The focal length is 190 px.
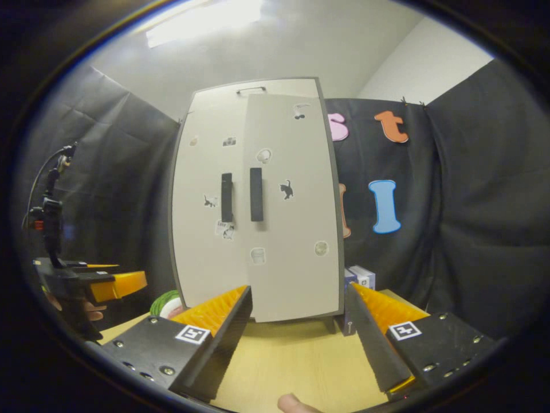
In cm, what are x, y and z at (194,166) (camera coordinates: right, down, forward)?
(-25.7, -14.4, 53.0)

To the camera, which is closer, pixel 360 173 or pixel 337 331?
pixel 337 331

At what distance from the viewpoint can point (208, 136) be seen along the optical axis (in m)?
0.552

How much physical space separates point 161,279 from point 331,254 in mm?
977

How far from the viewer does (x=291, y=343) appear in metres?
0.405

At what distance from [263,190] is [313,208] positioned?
0.135 meters

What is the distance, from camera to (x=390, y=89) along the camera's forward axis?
120.0cm

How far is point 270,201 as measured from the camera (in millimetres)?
432

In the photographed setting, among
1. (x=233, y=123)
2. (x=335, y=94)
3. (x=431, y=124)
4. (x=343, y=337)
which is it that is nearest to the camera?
(x=343, y=337)

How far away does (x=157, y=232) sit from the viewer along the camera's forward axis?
36.84 inches

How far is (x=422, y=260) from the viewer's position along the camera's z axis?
760 millimetres

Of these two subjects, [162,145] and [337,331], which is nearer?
[337,331]

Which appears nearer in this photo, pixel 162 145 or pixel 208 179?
pixel 208 179

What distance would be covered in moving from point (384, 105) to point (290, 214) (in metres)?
1.144

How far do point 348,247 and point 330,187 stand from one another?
54.0 centimetres

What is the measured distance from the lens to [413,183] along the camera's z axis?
2.624 feet

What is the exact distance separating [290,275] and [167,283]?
2.941ft

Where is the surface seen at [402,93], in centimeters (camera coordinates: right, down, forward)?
(109.8, -118.5, 104.1)

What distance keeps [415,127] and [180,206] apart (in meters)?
1.335

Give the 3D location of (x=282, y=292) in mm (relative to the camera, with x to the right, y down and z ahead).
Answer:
(14, 236, 401)

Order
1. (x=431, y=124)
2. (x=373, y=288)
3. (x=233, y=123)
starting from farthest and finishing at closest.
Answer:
(x=431, y=124) > (x=233, y=123) > (x=373, y=288)

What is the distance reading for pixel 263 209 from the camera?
1.396ft

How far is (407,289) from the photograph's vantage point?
2.512ft
